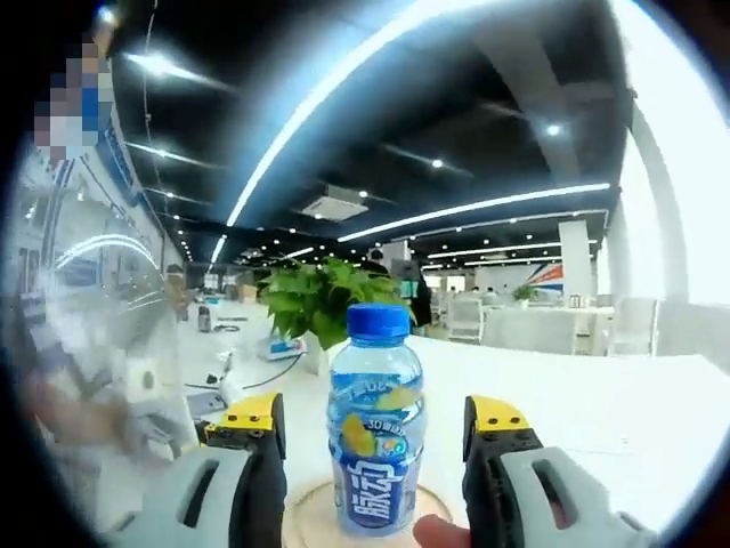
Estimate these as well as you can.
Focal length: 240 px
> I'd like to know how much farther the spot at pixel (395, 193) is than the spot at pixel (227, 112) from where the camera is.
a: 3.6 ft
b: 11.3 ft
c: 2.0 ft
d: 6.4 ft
d: 6.4 ft
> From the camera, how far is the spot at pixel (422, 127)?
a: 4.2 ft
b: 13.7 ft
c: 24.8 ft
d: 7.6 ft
d: 7.6 ft
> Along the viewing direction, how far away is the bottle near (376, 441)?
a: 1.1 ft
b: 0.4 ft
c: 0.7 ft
b: 0.4 ft
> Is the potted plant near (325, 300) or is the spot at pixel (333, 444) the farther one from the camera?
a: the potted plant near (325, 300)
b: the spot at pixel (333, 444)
a: the potted plant near (325, 300)
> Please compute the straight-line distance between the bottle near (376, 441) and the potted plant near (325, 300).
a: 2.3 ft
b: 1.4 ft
b: 1.4 ft
